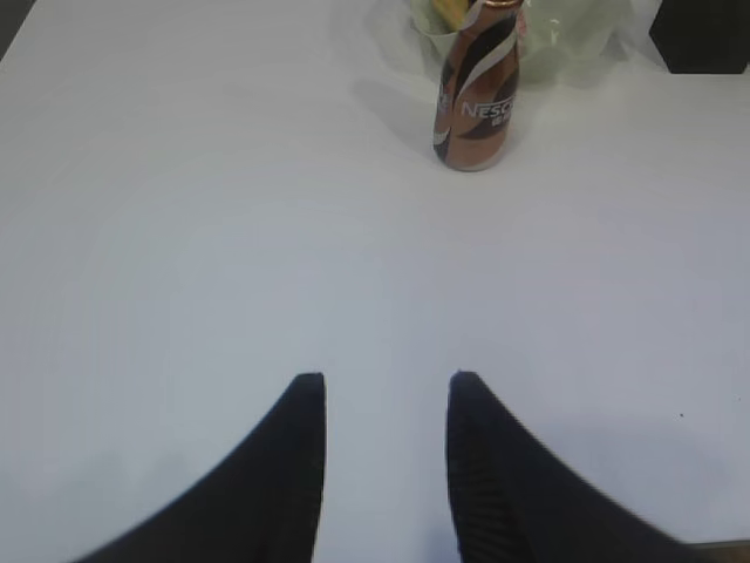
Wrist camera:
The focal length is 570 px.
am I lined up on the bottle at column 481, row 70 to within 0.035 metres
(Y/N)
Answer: N
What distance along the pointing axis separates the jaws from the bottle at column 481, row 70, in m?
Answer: 0.337
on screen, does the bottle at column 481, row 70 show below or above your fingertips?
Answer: above
